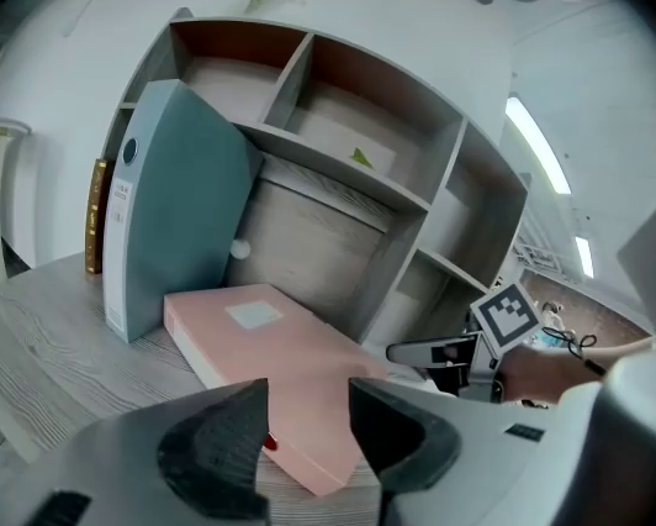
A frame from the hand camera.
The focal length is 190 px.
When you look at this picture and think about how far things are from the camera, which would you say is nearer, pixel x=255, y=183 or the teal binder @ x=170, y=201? The teal binder @ x=170, y=201
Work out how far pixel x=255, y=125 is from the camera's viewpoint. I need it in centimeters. ~24 centimeters
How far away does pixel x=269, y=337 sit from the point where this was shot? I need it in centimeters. ~25 centimeters
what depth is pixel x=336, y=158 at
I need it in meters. ~0.26 meters
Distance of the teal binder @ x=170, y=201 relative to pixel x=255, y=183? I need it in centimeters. ~23 centimeters
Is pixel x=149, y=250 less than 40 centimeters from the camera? Yes
